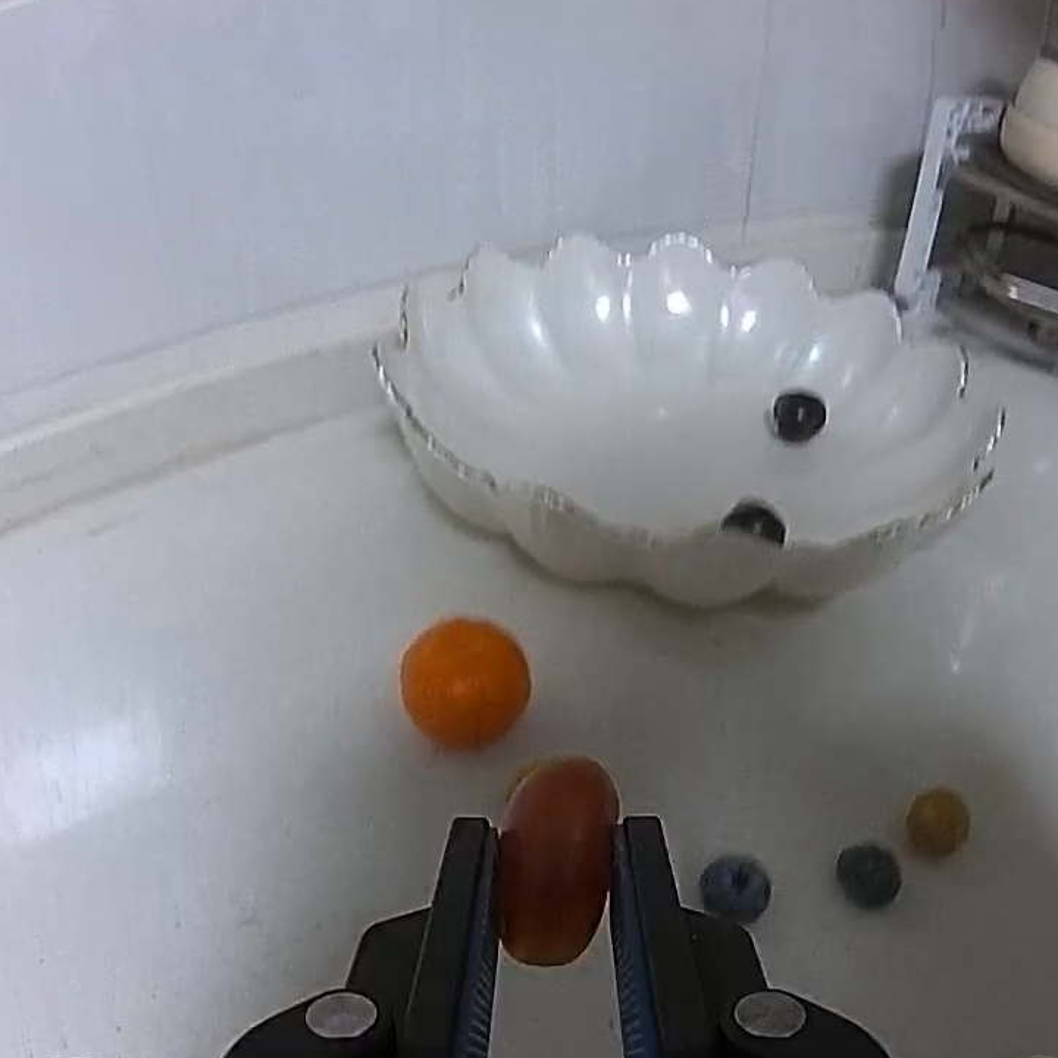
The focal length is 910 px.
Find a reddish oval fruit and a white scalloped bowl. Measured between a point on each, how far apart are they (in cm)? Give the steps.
Reddish oval fruit: pixel (557, 857), depth: about 11.3 cm
White scalloped bowl: pixel (563, 350), depth: about 47.6 cm
Offset across the image: about 17.5 cm
Depth offset = 47.6 - 11.3 = 36.3 cm
Straight-line distance = sqrt(offset across the image^2 + depth offset^2) = sqrt(17.5^2 + 36.3^2) = 40.3 cm
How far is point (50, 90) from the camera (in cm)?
29.0
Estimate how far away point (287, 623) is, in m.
0.352
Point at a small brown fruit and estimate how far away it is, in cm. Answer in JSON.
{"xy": [939, 819], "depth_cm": 27.5}
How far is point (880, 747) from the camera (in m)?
0.317
